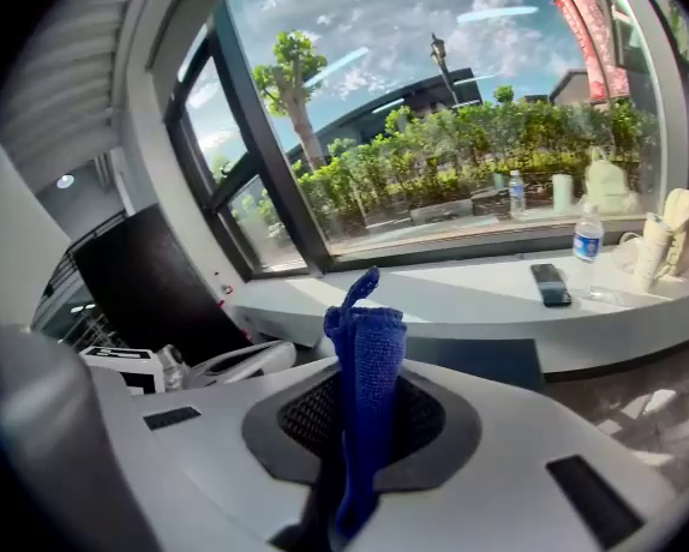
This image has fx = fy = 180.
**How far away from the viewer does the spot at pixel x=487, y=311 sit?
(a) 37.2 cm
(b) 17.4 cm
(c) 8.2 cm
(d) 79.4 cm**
(a) 37.2 cm

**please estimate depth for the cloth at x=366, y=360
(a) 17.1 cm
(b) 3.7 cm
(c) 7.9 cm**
(c) 7.9 cm

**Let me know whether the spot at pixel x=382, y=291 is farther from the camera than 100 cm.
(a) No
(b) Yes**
(a) No

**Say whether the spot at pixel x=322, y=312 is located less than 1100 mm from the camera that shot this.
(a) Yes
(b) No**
(a) Yes

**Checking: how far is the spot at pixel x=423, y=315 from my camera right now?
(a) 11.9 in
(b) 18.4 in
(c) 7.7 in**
(b) 18.4 in

